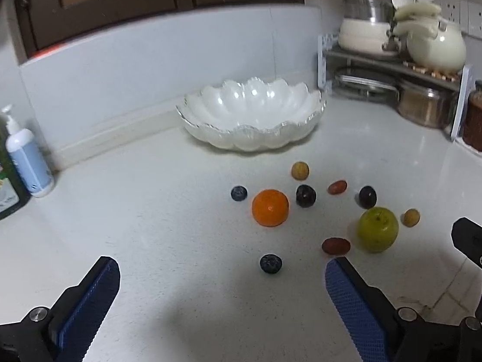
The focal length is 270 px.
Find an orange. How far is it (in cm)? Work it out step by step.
Pixel: (269, 205)
Edge pixels: (268, 226), (271, 189)
Size in the image = √((271 − 268)² + (226 − 189)²) = 37 px
Physical size ≈ 4.7 cm
Depth = focal length × physical size / size in the image = 270 × 4.7 / 37 = 34.3 cm
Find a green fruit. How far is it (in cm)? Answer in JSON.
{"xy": [377, 227], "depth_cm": 24.7}
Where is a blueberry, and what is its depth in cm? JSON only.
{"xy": [238, 194], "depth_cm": 37.9}
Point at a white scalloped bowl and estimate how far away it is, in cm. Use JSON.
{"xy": [255, 115], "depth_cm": 59.4}
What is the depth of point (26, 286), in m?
0.291
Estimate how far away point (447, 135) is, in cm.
43.7
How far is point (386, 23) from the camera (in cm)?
46.3
